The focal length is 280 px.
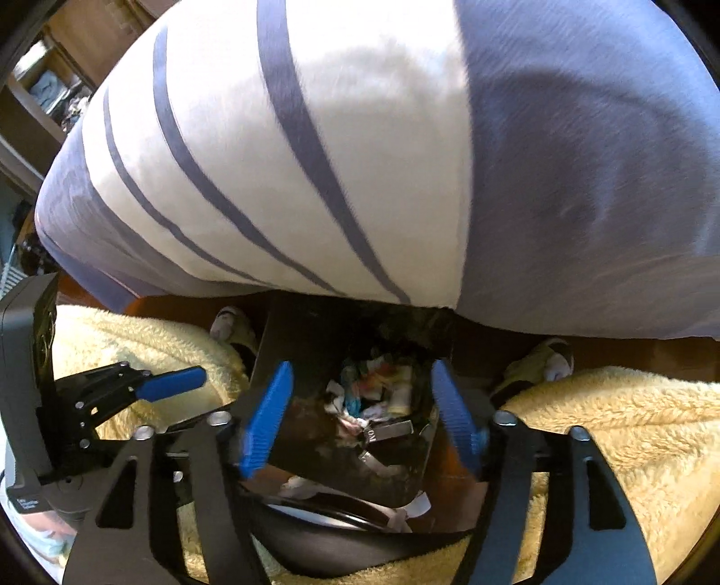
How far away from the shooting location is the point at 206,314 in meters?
0.561

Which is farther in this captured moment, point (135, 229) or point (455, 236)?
point (135, 229)

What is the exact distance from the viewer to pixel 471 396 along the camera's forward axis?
3.45 inches

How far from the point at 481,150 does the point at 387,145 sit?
26mm

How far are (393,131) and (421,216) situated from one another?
35 millimetres

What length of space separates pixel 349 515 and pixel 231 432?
0.284 metres

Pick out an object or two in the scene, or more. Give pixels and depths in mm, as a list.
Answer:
- scraps (378, 387): 426 mm

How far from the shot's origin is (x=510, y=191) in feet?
0.229

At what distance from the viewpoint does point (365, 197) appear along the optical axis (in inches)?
3.50

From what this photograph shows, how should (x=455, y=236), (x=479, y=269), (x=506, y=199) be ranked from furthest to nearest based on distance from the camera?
(x=479, y=269), (x=455, y=236), (x=506, y=199)

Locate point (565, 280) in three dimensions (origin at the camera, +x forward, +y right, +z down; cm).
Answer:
(10.3, 9.6, -0.8)

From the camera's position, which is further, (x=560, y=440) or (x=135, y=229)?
(x=135, y=229)

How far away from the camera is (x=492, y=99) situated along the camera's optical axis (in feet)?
0.159

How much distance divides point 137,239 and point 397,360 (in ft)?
1.254

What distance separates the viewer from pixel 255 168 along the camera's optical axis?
8.4 centimetres

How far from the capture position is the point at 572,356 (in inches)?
13.83

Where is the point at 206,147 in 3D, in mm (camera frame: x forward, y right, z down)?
(78, -54, -53)

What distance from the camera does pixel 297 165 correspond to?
0.080 m
